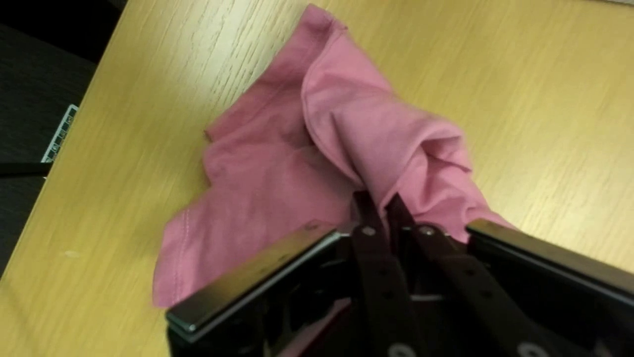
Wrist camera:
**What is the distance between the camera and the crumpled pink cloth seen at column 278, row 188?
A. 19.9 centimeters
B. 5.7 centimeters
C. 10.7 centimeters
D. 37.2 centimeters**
A

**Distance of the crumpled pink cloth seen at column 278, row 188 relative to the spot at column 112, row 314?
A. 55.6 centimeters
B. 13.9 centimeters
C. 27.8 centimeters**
B

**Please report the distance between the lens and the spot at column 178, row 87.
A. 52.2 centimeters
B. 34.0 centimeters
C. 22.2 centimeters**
C

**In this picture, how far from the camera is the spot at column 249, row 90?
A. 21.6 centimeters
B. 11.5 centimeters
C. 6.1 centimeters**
A

